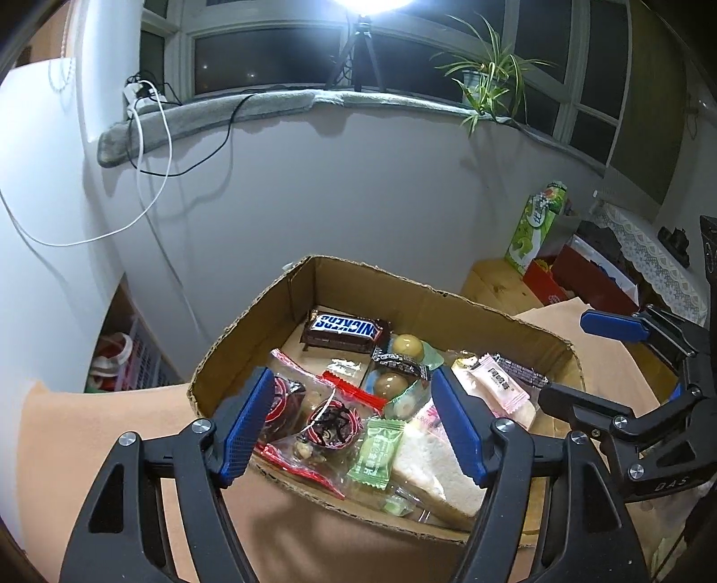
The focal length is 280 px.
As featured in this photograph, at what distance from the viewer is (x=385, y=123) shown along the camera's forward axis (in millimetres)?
452

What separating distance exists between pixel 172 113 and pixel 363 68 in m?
0.386

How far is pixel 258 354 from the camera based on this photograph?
208 millimetres

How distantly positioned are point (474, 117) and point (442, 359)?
1.494ft

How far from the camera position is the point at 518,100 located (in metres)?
0.410

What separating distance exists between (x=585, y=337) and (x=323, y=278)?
0.348 m

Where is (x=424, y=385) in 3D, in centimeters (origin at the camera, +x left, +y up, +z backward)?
(-5.3, -6.5, -19.2)

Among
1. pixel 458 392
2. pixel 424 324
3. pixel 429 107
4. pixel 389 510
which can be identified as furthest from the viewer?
pixel 429 107

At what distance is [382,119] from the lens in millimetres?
446

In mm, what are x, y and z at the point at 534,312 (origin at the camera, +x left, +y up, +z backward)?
(-236, -20, -303)

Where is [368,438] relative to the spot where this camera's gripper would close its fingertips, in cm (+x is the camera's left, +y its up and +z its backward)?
(-0.9, -5.2, -2.4)

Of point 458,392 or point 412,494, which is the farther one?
point 412,494

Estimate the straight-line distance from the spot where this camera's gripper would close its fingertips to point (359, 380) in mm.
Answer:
89

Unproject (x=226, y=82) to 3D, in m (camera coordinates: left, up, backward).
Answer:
(0.538, 0.916, -0.811)

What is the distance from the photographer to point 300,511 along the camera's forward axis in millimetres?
142

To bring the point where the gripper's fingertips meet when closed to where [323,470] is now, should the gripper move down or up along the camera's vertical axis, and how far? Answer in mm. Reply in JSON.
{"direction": "down", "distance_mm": 65}

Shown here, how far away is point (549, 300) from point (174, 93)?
1.535 m

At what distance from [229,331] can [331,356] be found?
0.092 meters

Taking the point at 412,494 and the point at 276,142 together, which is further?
the point at 276,142

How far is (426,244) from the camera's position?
696 mm

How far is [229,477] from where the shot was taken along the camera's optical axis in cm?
6.1

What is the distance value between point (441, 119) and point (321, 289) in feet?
1.541

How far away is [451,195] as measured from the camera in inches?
23.94

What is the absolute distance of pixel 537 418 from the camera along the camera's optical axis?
0.612 feet

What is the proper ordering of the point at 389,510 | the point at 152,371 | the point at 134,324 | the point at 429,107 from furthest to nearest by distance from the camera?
the point at 152,371 → the point at 134,324 → the point at 429,107 → the point at 389,510

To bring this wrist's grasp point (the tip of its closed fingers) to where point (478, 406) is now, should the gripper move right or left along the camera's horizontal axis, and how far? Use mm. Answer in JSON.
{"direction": "right", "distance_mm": 44}

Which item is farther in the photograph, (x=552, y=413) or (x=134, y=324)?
(x=134, y=324)
